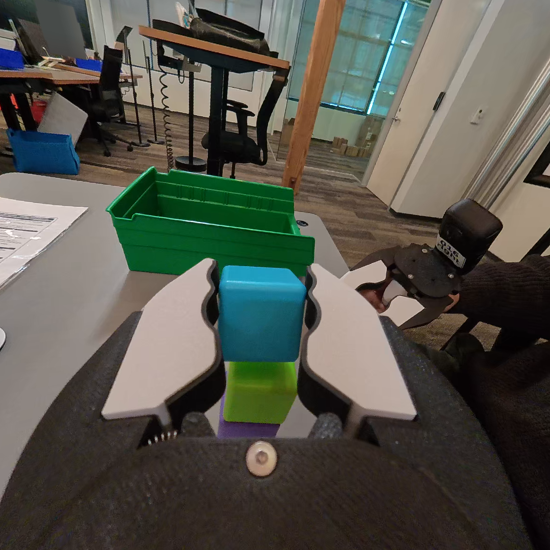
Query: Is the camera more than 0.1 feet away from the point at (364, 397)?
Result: yes
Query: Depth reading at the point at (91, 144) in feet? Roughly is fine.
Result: 10 feet
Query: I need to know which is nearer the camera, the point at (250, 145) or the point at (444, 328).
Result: the point at (444, 328)
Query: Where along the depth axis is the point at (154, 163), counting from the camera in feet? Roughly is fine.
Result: 10 feet
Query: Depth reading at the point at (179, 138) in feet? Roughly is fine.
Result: 14 feet
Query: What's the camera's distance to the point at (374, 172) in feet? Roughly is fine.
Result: 12 feet
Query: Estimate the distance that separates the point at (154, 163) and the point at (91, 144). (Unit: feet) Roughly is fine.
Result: 3 feet
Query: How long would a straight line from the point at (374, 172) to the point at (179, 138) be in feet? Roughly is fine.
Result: 10 feet
